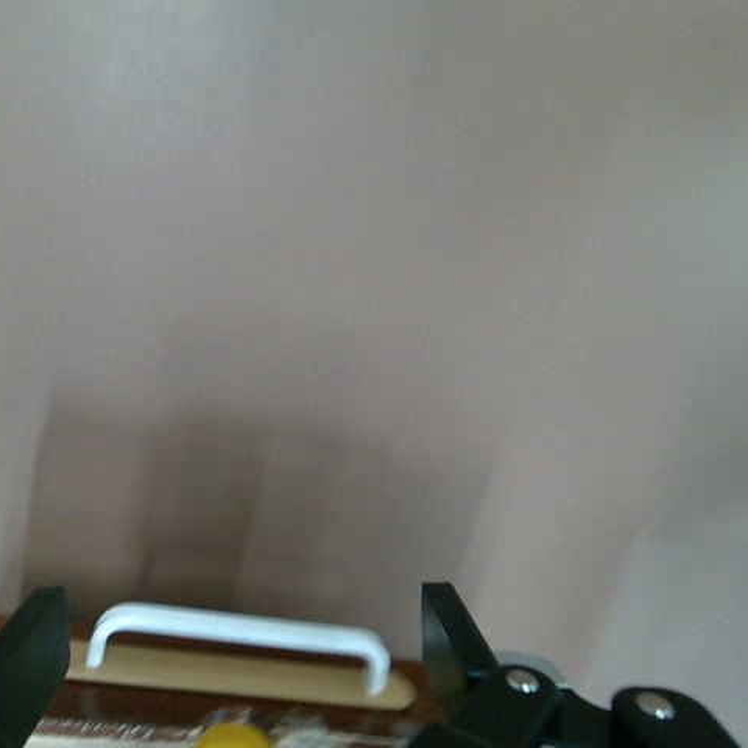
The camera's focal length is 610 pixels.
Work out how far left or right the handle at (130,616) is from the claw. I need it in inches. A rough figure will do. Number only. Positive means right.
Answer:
-3
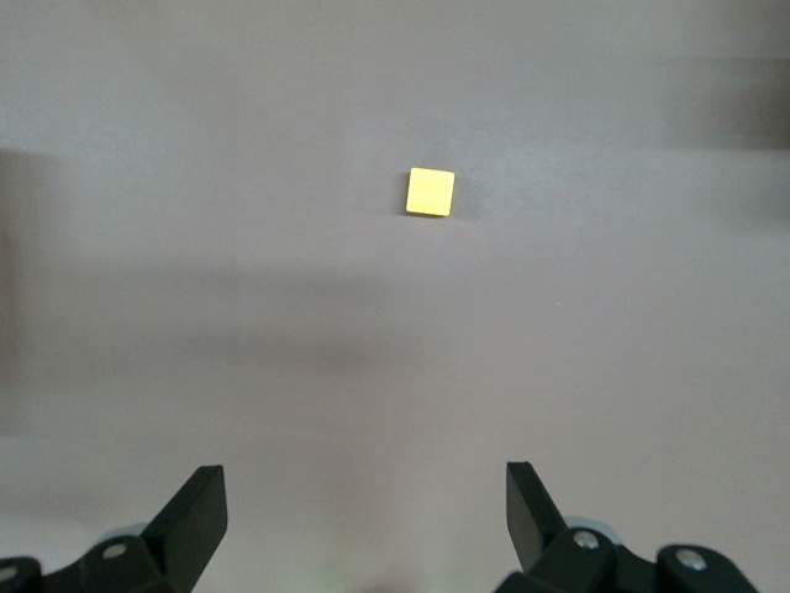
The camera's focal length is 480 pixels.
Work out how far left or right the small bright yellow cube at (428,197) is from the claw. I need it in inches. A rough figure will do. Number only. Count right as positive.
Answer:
2
